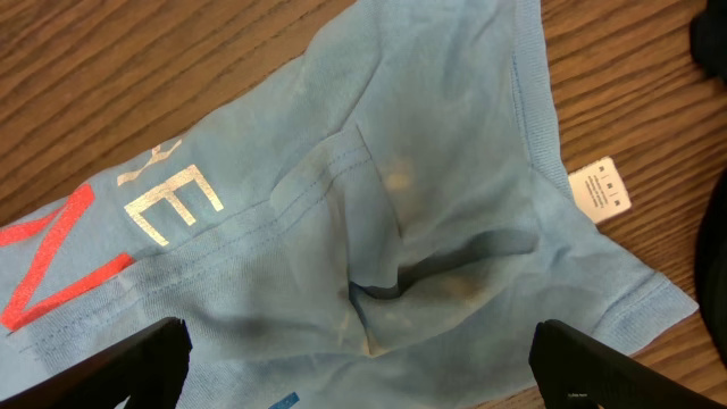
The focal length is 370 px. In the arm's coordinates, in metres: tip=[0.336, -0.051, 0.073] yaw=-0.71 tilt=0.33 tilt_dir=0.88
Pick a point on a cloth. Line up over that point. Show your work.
Cloth: at (359, 236)
Where the gripper would land: (361, 268)
Gap right in the image ≈ -0.001 m
Gap up in the image ≈ 0.014 m
Image right, in the arm's axes = (cos(yaw), sin(yaw)) = (cos(-0.71), sin(-0.71)) = (0.758, -0.652)
Image up, in the arm's axes = (-sin(yaw), cos(yaw)) = (0.652, 0.758)
Move = gap right × image right + gap up × image up = -0.001 × (0.758, -0.652) + 0.014 × (0.652, 0.758) = (0.008, 0.011) m
Target = tip + move = (0.336, -0.051) + (0.008, 0.011) = (0.344, -0.040) m
Distance to move = √(0.008² + 0.011²) = 0.014 m
Lined up before moving (within 0.02 m)? 0.014 < 0.02, so yes
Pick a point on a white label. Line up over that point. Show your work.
White label: at (596, 183)
Where the gripper would land: (361, 268)
Gap right in the image ≈ 0.108 m
Gap up in the image ≈ 0.036 m
Image right, in the arm's axes = (cos(yaw), sin(yaw)) = (cos(-0.71), sin(-0.71)) = (0.758, -0.652)
Image up, in the arm's axes = (-sin(yaw), cos(yaw)) = (0.652, 0.758)
Move = gap right × image right + gap up × image up = 0.108 × (0.758, -0.652) + 0.036 × (0.652, 0.758) = (0.105, -0.043) m
Target = tip + move = (0.336, -0.051) + (0.105, -0.043) = (0.441, -0.094) m
Distance to move = √(0.105² + (-0.043)²) = 0.113 m
Lined up before moving (within 0.02 m)? 0.113 ≥ 0.02, so no
